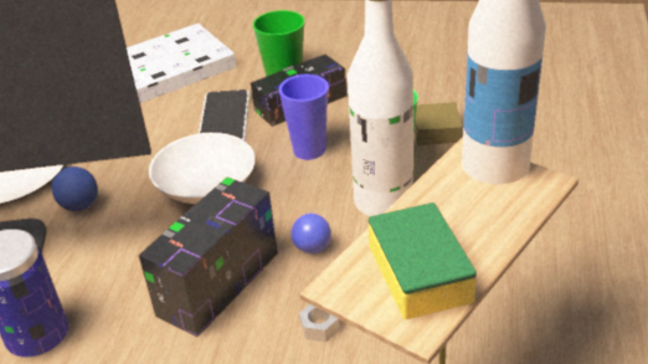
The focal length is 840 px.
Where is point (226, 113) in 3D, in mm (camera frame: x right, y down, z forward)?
(-146, -102, 1266)

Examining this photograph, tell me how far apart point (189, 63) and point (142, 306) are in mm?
505

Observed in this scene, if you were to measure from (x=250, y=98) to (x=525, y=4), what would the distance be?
71.2 cm

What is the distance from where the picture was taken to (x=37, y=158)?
0.940 meters

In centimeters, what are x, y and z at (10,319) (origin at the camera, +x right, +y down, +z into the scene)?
(-32.9, 14.5, 87.6)

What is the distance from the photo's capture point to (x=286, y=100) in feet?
3.655

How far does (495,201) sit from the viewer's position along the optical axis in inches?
28.52

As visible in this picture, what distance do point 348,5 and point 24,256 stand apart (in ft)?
2.822

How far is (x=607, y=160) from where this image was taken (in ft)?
3.709

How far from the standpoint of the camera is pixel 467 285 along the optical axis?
0.617 metres

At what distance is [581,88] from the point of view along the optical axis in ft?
4.170

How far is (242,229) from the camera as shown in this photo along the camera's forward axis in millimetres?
941

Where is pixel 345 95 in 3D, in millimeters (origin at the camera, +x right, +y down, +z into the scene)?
(33, -132, 1292)

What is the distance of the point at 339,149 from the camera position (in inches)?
46.83

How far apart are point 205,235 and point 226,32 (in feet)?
2.146

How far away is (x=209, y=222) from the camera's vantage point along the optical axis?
0.930 m
